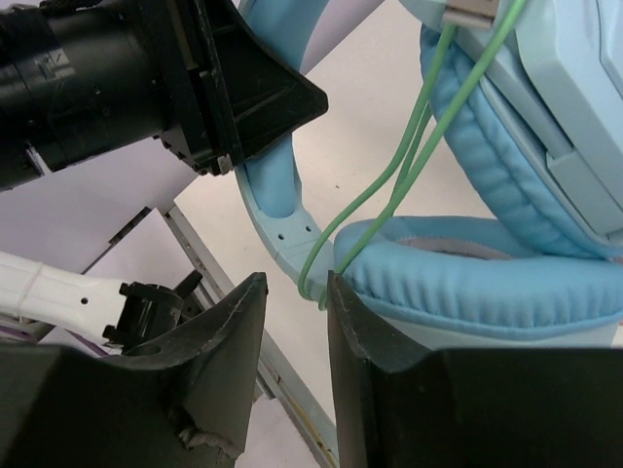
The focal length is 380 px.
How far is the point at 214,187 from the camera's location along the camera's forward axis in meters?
0.671

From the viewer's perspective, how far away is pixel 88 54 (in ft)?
0.474

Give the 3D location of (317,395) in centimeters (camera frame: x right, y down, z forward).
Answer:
(0.7, 17.6, 43.2)

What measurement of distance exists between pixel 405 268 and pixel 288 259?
3.57 inches

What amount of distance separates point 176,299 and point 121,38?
13.32 inches

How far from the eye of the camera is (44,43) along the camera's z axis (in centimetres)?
13.9

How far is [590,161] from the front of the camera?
0.372 feet

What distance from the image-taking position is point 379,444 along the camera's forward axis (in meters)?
0.057

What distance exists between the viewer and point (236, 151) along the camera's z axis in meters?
0.190

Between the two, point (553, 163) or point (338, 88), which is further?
point (338, 88)

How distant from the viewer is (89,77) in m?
0.145

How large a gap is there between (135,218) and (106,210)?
0.178 ft

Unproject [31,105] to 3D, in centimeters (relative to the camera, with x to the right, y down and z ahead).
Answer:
(-10.2, -4.9, 13.8)

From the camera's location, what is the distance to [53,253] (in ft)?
2.160

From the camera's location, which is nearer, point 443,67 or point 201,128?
point 443,67

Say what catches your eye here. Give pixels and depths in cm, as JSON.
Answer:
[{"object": "padded earcup", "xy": [487, 283], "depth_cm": 10.8}]

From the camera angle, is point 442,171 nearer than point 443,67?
No

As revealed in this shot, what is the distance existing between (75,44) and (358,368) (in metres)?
0.158
